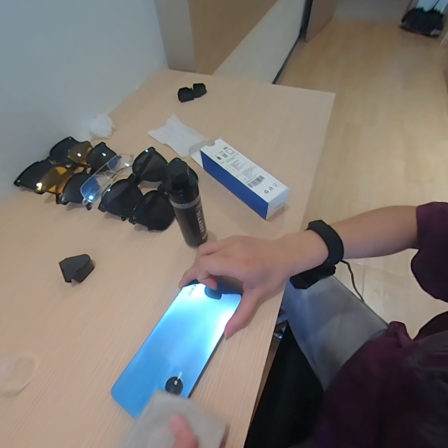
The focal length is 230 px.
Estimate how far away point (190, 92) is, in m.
0.57
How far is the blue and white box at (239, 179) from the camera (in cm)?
39.6
